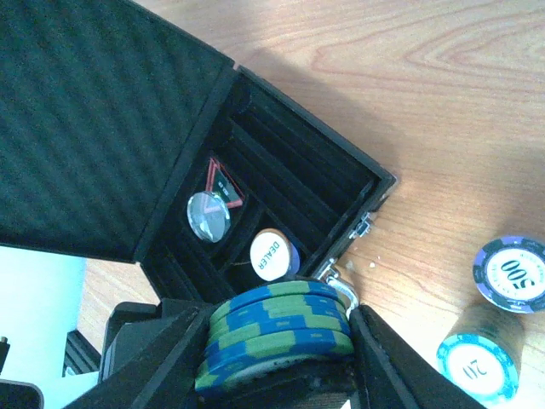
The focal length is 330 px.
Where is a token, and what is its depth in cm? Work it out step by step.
Pixel: (509, 264)
Edge pixels: (509, 236), (509, 310)
Size in the image = 310 - 236 = 74 px
Actual size ≈ 3.9 cm
Distance = focal length * actual size / size in the image = 330 * 3.9 / 74 = 17.4 cm
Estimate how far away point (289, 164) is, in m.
0.335
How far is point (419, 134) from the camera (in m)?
0.269
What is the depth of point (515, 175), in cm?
22.9
